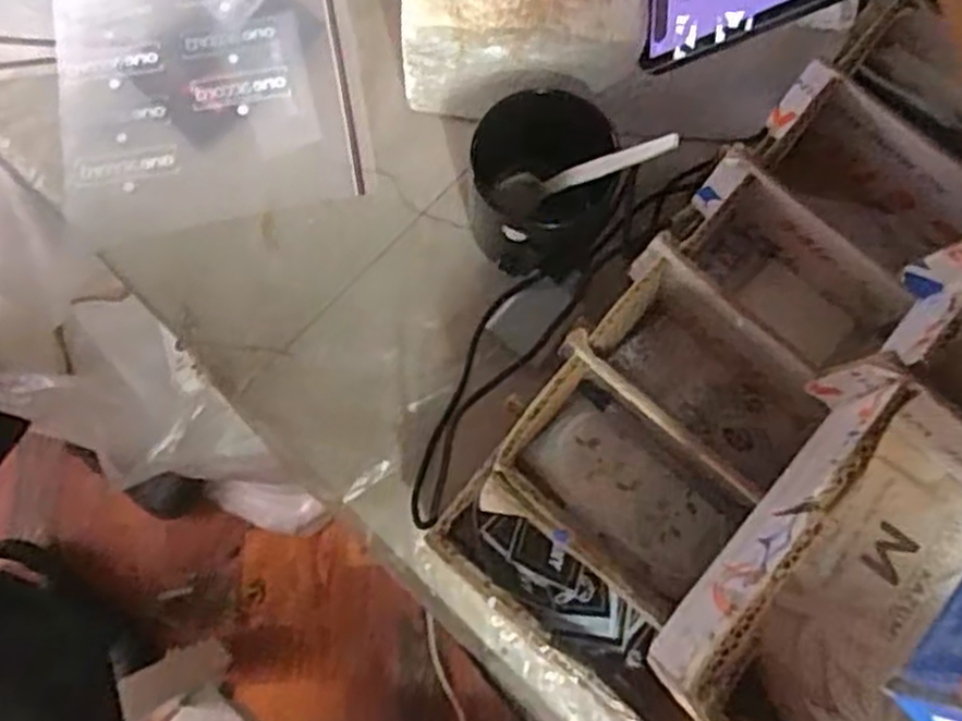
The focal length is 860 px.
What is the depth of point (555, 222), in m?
0.460
